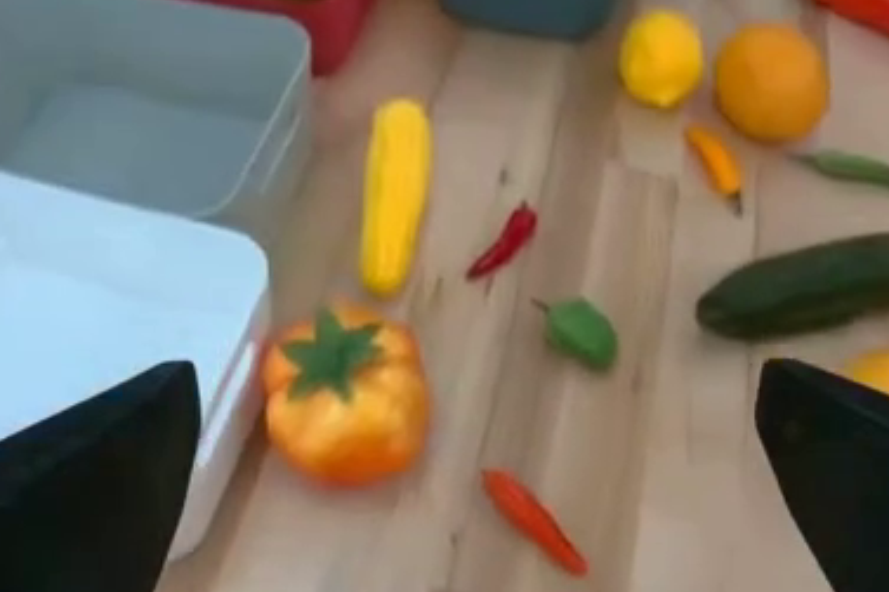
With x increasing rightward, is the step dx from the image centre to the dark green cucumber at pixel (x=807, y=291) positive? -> Yes.
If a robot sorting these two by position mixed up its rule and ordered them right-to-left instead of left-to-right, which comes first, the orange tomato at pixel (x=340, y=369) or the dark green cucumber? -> The dark green cucumber.
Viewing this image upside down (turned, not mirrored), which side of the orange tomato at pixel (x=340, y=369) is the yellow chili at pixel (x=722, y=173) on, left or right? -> Left.
